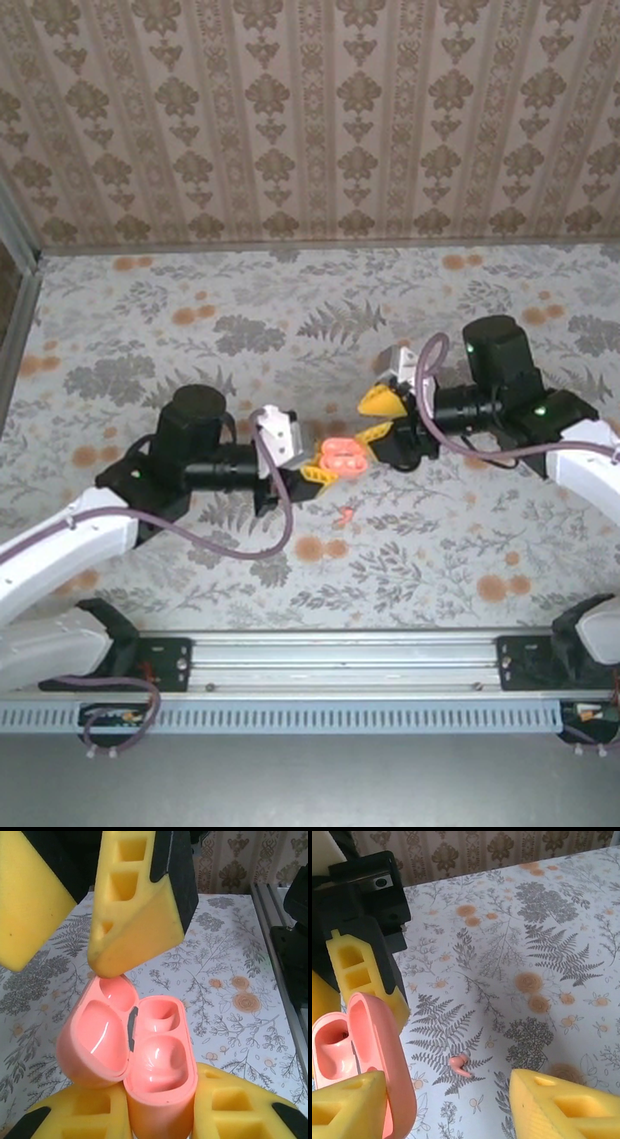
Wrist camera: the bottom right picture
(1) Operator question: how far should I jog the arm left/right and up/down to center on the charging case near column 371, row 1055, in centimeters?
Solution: left by 2.9 cm, then up by 0.1 cm
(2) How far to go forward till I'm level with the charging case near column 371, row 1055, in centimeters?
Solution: 1.3 cm
